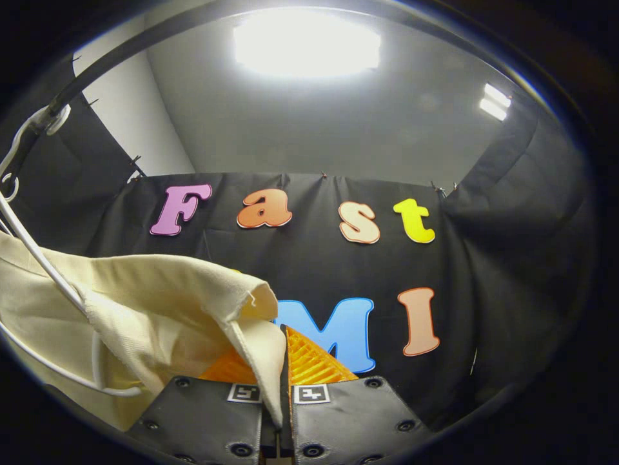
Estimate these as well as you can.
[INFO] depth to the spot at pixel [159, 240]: 68.2 centimetres
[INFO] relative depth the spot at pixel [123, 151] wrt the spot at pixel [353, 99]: -85.4 centimetres
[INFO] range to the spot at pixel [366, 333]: 53.4 centimetres
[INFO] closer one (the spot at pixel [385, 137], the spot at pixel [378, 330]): the spot at pixel [378, 330]
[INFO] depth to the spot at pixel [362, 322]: 55.7 centimetres
